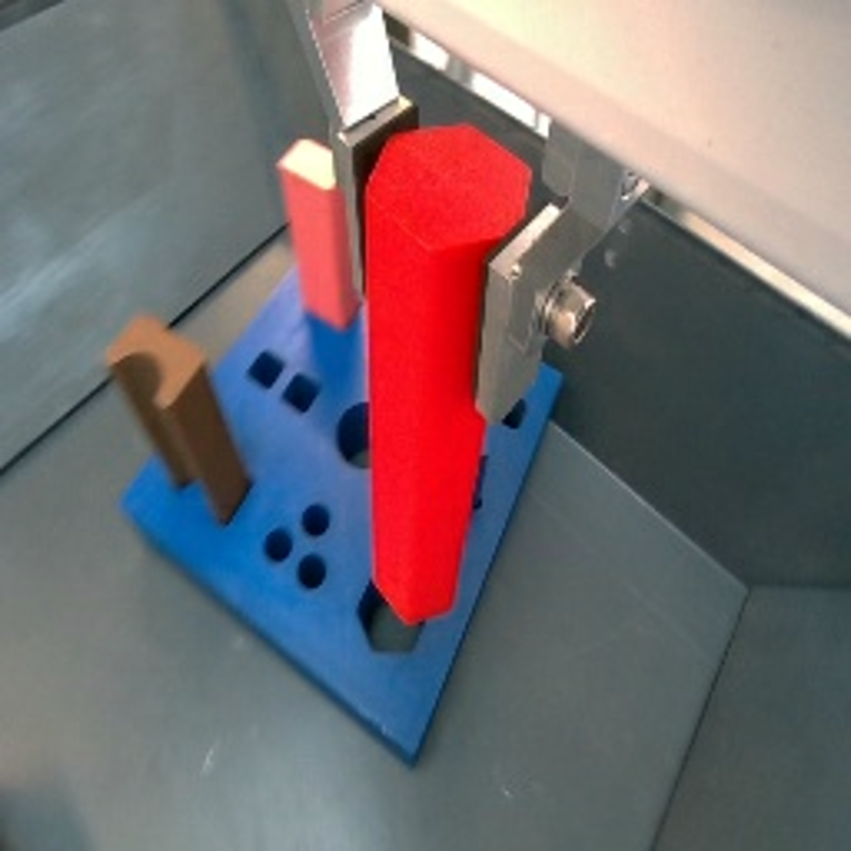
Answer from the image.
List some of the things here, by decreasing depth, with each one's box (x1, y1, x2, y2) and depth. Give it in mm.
1. pink rectangular block: [276, 140, 359, 329]; 340 mm
2. blue board with holes: [123, 273, 562, 761]; 329 mm
3. brown wooden block: [106, 316, 249, 522]; 275 mm

